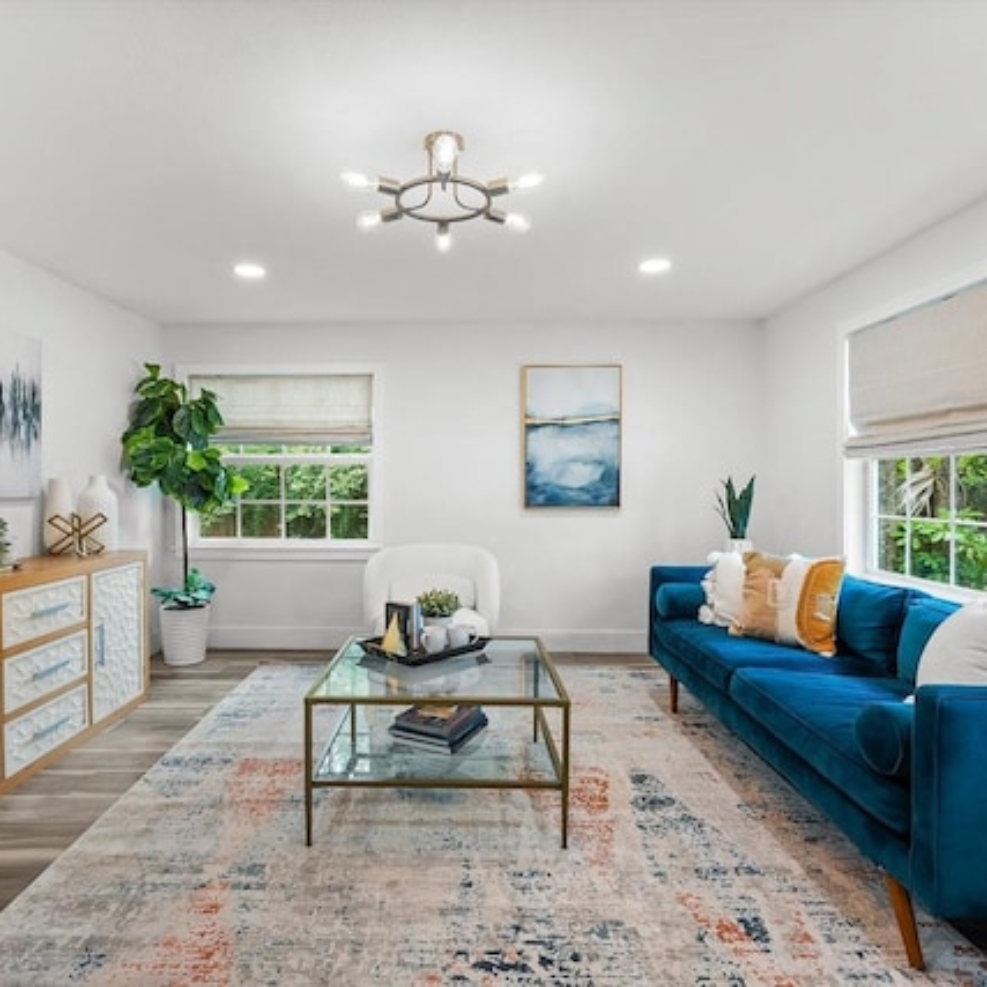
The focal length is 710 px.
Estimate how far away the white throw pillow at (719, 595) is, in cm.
357.8
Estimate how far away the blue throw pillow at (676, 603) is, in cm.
382.6
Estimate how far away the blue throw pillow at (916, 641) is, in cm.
270.5
